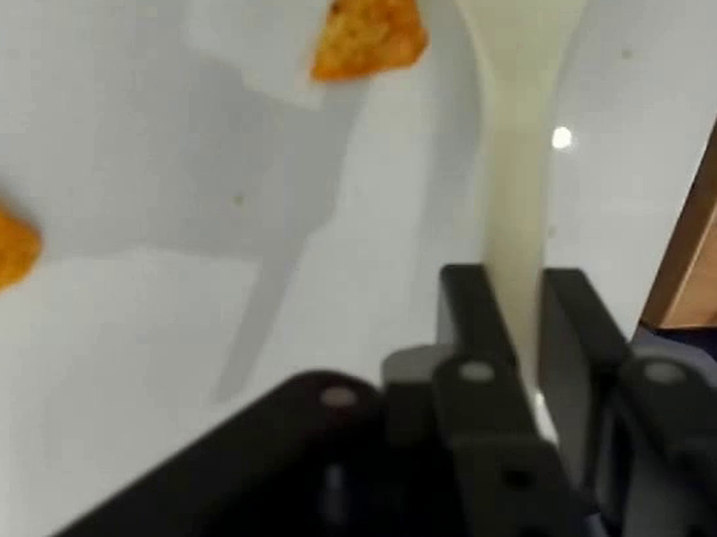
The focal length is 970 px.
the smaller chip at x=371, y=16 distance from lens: 0.169 m
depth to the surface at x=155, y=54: 0.146 m
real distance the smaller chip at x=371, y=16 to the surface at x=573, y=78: 0.064 m
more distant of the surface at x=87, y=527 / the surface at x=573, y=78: the surface at x=573, y=78
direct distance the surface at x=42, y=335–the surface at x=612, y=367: 0.088 m
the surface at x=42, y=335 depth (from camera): 0.155 m
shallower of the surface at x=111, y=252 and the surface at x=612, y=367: the surface at x=612, y=367
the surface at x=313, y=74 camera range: 0.167 m
